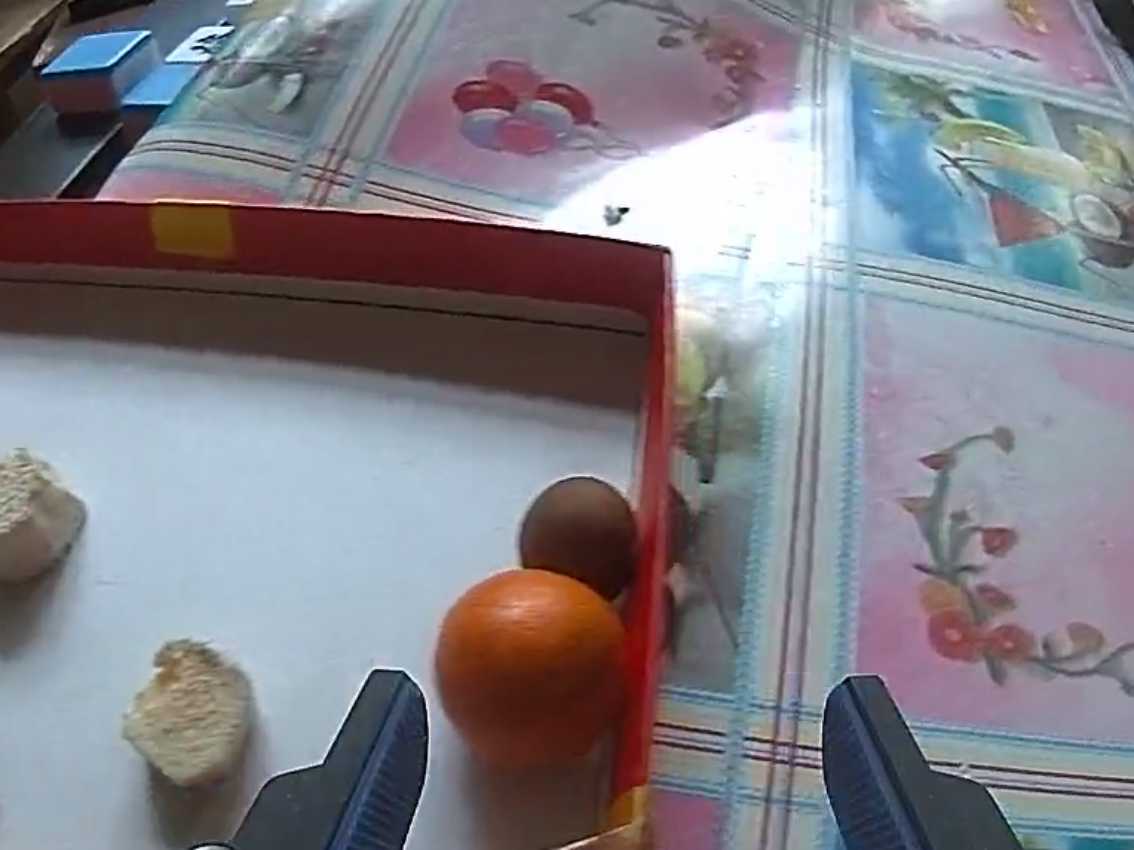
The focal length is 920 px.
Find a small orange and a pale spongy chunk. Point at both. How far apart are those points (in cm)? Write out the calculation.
Small orange: at (529, 651), depth ≈ 14.7 cm
Pale spongy chunk: at (18, 518), depth ≈ 16.0 cm
Gap in the image plane ≈ 11.2 cm
Depth gap = 16.0 - 14.7 = 1.3 cm
Straight-line distance = √(gap in the image plane² + depth gap²) = √(11.2² + 1.3²) = 11.3 cm
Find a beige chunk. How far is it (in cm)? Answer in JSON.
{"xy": [190, 718], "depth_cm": 14.7}
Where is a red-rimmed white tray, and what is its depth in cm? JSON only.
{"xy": [306, 425], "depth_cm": 20.4}
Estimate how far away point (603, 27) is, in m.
0.300
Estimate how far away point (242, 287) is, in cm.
22.7
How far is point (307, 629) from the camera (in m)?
0.175
